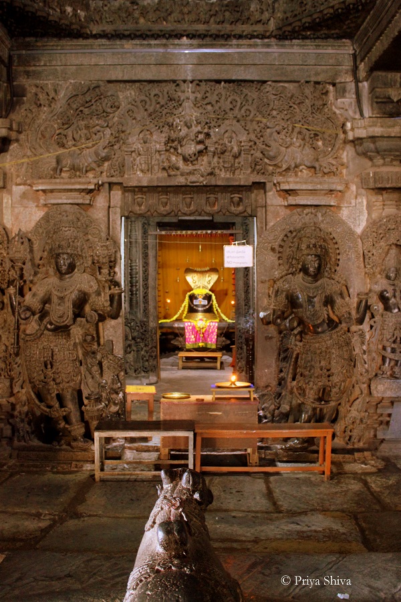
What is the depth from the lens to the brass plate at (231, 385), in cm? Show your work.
Edge pixels: (214, 384), (252, 385)
True size across the view ≈ 42.0 cm
Size in the image = √((252 − 214)² + (385 − 384)²) = 38 px
Focal length ≈ 580 px
Distance from the camera = focal length × true size / size in the image = 580 × 42.0 / 38 = 641.1 cm
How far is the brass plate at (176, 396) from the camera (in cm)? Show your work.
Edge pixels: (161, 395), (190, 395)
True size across the view ≈ 31.4 cm
Size in the image = 190 − 161 = 29 px
Distance from the camera = focal length × true size / size in the image = 580 × 31.4 / 29 = 628.0 cm
